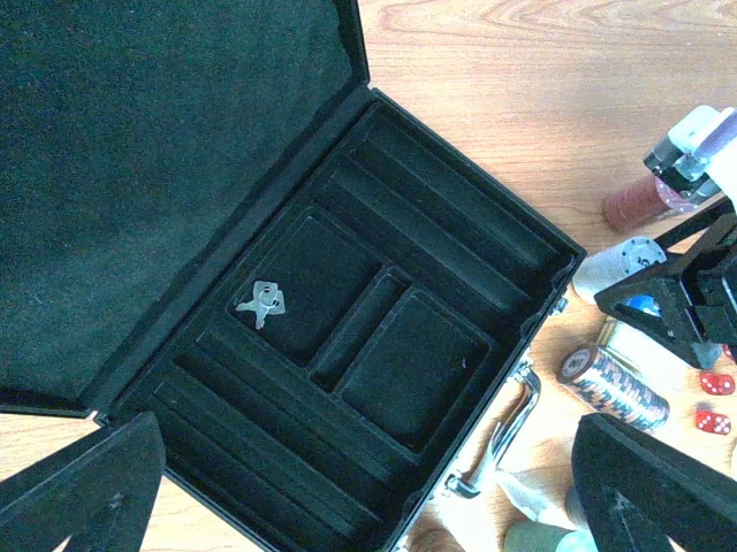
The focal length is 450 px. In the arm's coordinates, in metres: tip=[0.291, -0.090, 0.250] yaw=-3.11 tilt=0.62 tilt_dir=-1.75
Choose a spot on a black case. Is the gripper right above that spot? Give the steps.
Black case: pixel (403, 357)
Where the gripper would land: (320, 380)
Gap right in the image ≈ 0.062 m
Gap up in the image ≈ 0.016 m
Image right, in the arm's axes = (cos(yaw), sin(yaw)) = (cos(-3.11), sin(-3.11)) = (-1.000, -0.032)
Image up, in the arm's axes = (-sin(yaw), cos(yaw)) = (0.032, -1.000)
Move = gap right · image right + gap up · image up = 0.062 · (-1.000, -0.032) + 0.016 · (0.032, -1.000) = (-0.061, -0.018) m
Goal = tip + move = (0.291, -0.090) + (-0.061, -0.018) = (0.230, -0.108) m
Distance to move = √((-0.061)² + (-0.018)²) = 0.064 m
Lined up (within 0.02 m)? 0.064 ≥ 0.02, so no
